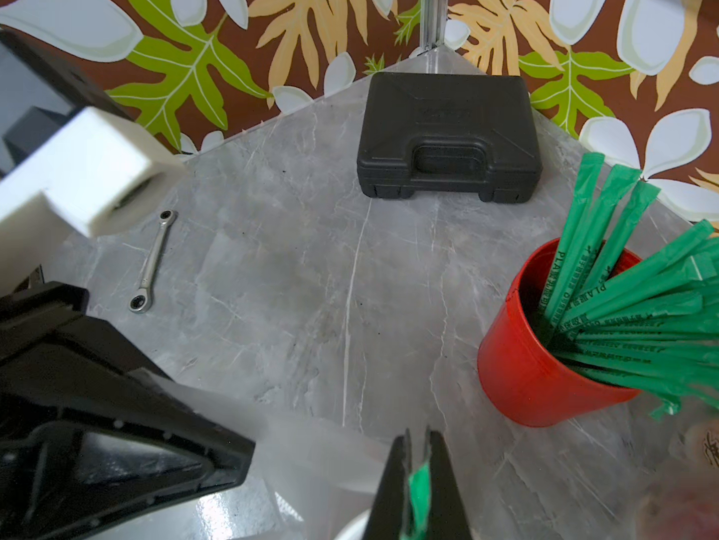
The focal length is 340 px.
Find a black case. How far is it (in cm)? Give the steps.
Position in the image: (446, 128)
Opposite edges: (361, 134), (537, 140)
Apparent size = √((537 − 361)² + (140 − 134)²) = 176 px
True size ≈ 22.4 cm
Distance = focal length × true size / apparent size = 340 × 22.4 / 176 = 43.3 cm
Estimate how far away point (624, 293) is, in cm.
22.6
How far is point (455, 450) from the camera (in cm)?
31.9
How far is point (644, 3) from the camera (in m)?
0.400
